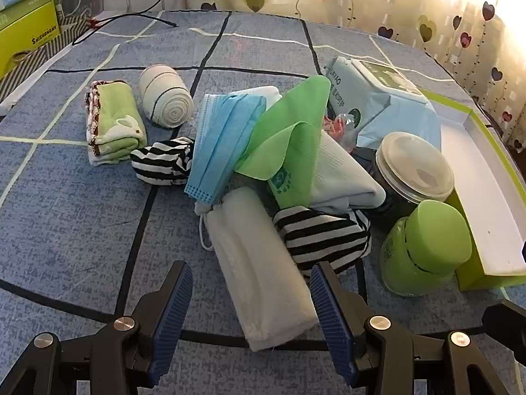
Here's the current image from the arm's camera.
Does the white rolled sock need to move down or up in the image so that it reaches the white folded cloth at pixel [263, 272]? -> down
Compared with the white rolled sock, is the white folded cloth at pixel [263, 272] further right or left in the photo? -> right
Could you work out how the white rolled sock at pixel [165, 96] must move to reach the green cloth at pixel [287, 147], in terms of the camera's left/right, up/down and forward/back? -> right 10 centimetres, down 6 centimetres, back 7 centimetres
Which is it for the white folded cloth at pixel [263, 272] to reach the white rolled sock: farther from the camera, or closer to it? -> farther
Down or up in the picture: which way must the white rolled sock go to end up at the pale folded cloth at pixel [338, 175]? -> down
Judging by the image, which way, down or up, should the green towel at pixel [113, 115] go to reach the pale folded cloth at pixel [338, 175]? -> down
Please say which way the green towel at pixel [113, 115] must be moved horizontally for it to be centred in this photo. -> right
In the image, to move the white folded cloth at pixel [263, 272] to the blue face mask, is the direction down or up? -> up
